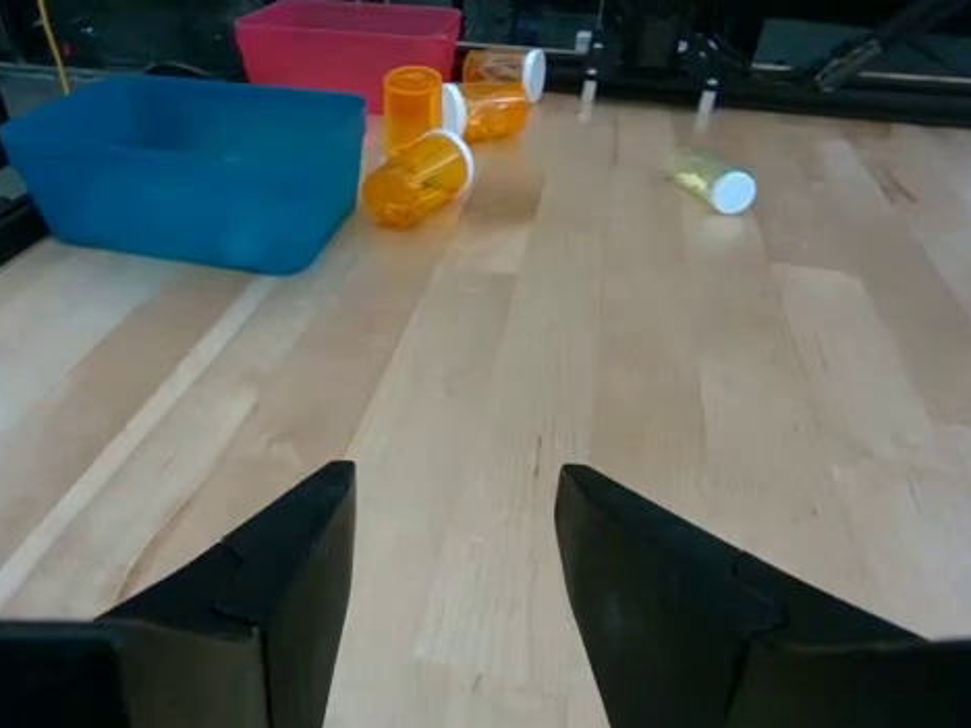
Prompt: Estimate the sideways and vertical offset of the blue bin at (x=181, y=169) from the gripper's line of sight. Round it. Spell it out.
Response: left twelve centimetres and up four centimetres

Prompt: how far to the orange bottle at (x=418, y=183) from the fingertips
Round it. Spell it out.
Response: thirty-four centimetres

Prompt: Please estimate how far the blue bin at (x=181, y=169) lies ahead of the gripper tips along its pointing axis. Round it. Spell it out.
Response: twenty-seven centimetres

